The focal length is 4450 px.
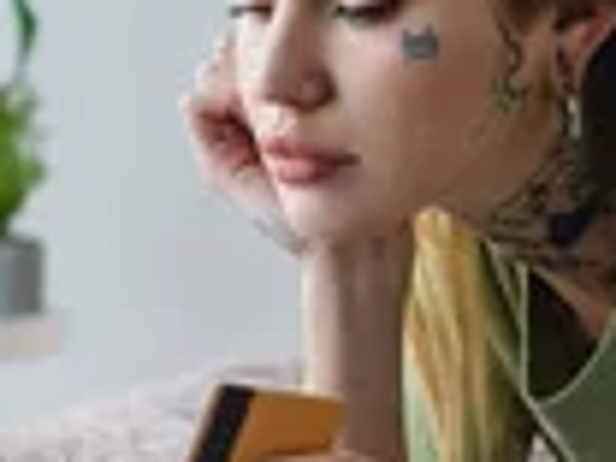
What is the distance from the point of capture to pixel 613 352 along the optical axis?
5.96ft

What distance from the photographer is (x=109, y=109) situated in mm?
4130

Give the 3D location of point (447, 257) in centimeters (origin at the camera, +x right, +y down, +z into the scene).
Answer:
(6, 1, 192)

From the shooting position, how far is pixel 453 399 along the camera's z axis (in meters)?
1.96

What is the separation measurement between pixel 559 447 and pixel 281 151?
0.24 m

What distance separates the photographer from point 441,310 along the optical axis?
1.96 meters

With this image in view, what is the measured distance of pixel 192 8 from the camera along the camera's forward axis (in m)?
4.06

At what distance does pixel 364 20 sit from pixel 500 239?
0.15 meters

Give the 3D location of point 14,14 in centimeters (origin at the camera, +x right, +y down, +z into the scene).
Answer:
(-27, -20, 411)

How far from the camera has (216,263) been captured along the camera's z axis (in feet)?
13.5

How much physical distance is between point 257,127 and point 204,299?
2.43 metres

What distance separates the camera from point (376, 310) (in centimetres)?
193

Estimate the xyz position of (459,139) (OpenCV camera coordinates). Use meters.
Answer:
(0.06, -0.04, 1.72)

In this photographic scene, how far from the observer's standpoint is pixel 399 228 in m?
1.89

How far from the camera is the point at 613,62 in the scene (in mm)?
1816

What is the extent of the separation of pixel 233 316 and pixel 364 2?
2.44m

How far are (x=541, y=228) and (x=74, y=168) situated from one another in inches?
94.1
